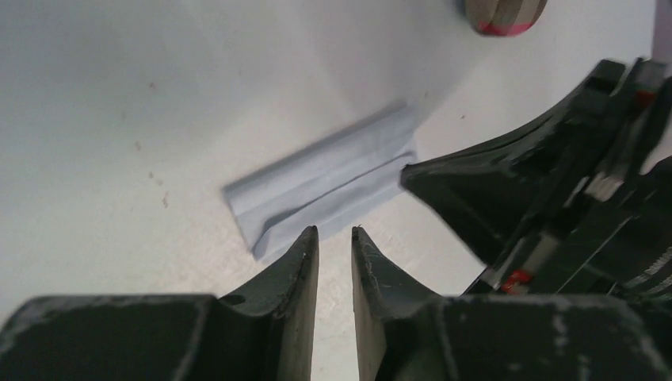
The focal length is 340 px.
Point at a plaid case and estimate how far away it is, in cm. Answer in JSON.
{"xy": [500, 17], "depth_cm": 20.9}
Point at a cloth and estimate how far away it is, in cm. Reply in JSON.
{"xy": [318, 190], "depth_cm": 22.1}
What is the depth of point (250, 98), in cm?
17.9
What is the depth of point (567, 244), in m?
0.142
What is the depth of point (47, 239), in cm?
15.4
